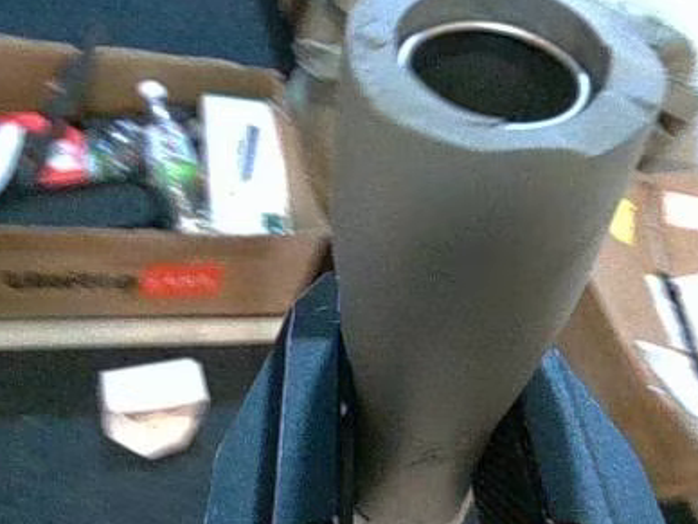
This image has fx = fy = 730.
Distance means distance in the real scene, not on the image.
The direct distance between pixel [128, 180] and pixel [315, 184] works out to 247 millimetres.
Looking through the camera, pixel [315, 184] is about 996 millimetres away.
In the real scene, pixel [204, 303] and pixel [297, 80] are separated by 323 millimetres, point to point.
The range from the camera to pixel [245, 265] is 880 millimetres.
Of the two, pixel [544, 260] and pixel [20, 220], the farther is pixel [20, 220].
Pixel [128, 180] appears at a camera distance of 942 millimetres.
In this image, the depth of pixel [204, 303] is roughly 926 millimetres.
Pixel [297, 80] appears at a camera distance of 979 millimetres.
